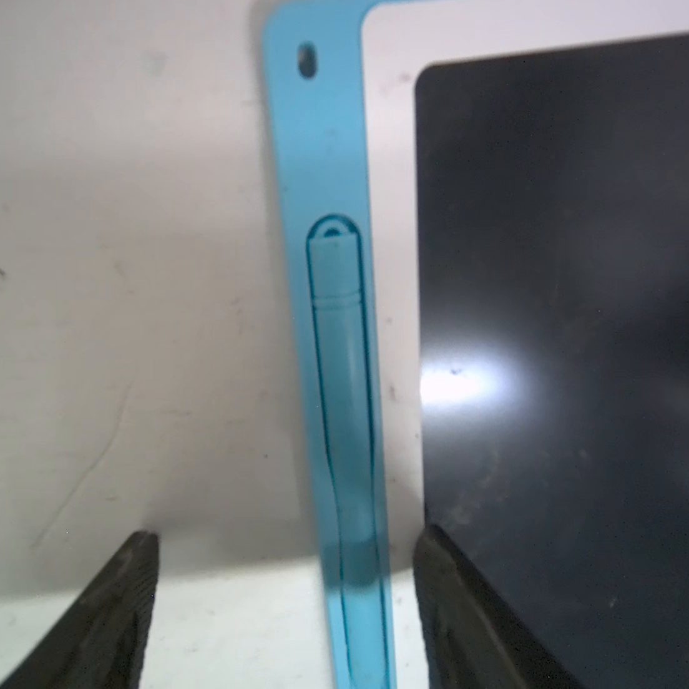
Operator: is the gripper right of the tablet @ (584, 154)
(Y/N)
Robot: N
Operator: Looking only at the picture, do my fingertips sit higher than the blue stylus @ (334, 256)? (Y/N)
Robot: N
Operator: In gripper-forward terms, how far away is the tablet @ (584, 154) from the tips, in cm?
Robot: 1.1 cm
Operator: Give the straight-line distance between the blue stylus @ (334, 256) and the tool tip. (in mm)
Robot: 64 mm
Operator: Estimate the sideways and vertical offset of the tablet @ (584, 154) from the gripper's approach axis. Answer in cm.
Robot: right 5.0 cm, up 7.8 cm
